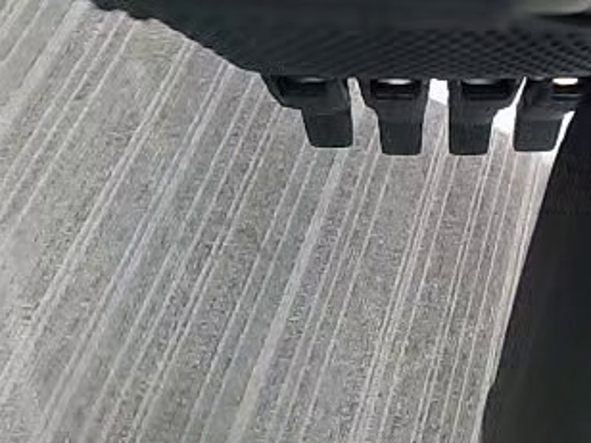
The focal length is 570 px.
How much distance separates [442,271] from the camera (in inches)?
27.15

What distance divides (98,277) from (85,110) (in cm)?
18.3

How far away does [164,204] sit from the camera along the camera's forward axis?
0.665 m

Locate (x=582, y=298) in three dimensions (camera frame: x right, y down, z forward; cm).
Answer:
(3.0, 0.8, 5.5)

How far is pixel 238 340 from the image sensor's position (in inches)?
24.96

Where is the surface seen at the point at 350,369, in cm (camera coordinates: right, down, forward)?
(6.1, 16.4, 64.0)

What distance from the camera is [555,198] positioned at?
0.206 ft

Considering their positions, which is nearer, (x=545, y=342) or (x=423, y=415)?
(x=545, y=342)

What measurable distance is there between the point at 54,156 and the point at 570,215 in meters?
0.664

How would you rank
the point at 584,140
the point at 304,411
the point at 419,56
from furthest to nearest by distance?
1. the point at 304,411
2. the point at 419,56
3. the point at 584,140

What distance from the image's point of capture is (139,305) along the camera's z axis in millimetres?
631

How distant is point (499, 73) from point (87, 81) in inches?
26.55

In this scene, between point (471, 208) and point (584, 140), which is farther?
point (471, 208)

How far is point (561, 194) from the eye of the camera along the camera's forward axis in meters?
0.061

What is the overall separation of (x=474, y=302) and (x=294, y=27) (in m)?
0.663

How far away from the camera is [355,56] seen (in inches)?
3.16

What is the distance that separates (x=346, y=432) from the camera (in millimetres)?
621

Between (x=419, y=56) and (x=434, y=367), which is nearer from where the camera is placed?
(x=419, y=56)

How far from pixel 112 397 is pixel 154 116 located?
29.9 centimetres

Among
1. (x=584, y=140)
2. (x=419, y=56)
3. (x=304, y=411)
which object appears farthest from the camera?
(x=304, y=411)

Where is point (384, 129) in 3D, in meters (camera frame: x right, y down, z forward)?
(0.021, -0.021, 0.132)

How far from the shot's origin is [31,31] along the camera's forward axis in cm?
69.9

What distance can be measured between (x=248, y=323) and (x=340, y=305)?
101 millimetres
